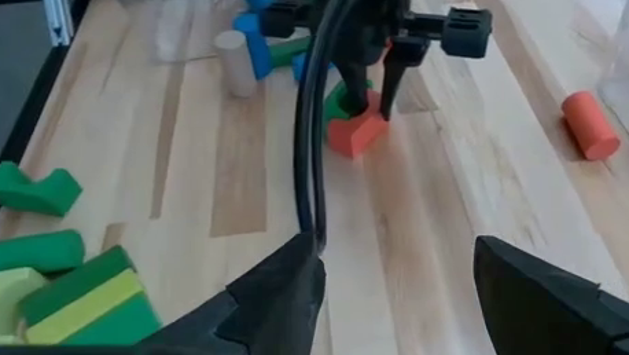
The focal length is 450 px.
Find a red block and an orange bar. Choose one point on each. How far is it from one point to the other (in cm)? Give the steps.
Red block: pixel (352, 134), depth ≈ 38.6 cm
Orange bar: pixel (589, 125), depth ≈ 39.2 cm
Gap in the image plane ≈ 21.0 cm
Depth gap = 39.2 - 38.6 = 0.6 cm
Distance = sqrt(gap in the image plane^2 + depth gap^2) = sqrt(21.0^2 + 0.6^2) = 21.0 cm
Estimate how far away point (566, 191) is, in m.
0.380
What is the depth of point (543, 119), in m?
0.433
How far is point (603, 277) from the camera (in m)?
0.331
